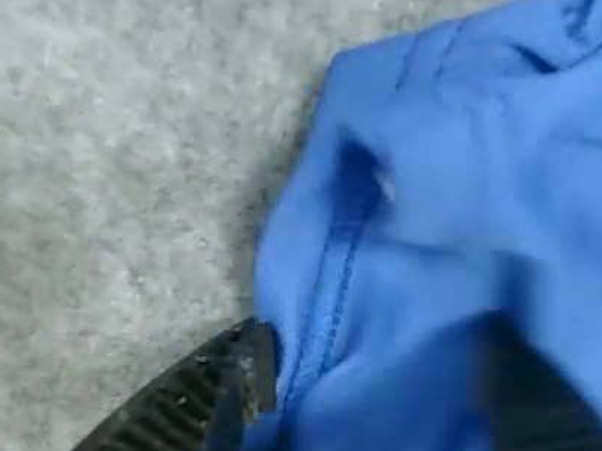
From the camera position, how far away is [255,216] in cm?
11.8

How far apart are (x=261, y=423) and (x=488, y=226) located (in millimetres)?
56

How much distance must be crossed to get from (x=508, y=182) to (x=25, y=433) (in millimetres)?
105

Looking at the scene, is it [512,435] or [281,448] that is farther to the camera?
[281,448]

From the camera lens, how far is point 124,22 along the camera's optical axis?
105mm

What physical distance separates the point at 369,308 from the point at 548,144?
0.041 metres

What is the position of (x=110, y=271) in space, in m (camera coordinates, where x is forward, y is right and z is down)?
(0.122, -0.034, 0.008)

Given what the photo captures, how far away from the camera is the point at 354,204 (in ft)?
0.372

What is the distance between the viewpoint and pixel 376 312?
0.389 ft

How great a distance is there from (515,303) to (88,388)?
83 millimetres

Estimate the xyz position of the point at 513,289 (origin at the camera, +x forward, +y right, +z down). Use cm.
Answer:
(11.7, 3.7, 1.1)

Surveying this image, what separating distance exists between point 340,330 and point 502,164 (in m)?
0.040

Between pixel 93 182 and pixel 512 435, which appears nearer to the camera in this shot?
pixel 512 435

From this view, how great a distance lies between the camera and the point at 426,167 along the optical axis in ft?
0.357

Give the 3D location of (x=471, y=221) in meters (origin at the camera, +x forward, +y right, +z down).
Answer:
(0.112, 0.029, -0.001)

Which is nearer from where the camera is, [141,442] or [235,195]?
[141,442]

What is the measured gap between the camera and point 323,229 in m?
0.113

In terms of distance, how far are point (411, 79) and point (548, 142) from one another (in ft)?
0.082

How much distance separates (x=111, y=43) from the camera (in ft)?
0.349

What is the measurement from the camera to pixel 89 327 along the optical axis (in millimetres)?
126

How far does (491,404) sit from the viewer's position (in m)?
0.097
